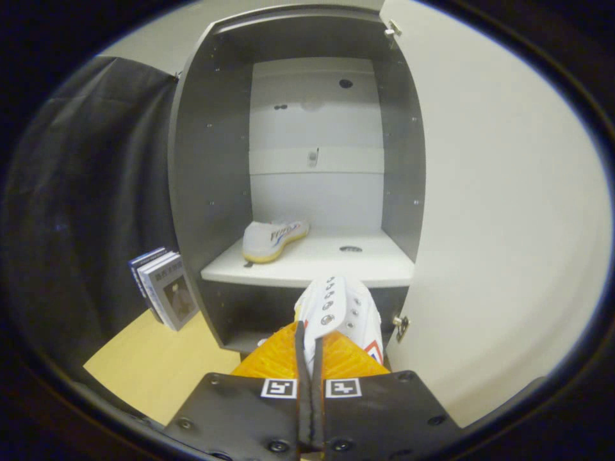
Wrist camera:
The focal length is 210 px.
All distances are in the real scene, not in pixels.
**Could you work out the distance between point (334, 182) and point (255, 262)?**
31.1 cm

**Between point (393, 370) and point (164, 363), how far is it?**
56.7 cm

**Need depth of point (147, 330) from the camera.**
46.6 cm

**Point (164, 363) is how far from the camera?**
35.3 cm

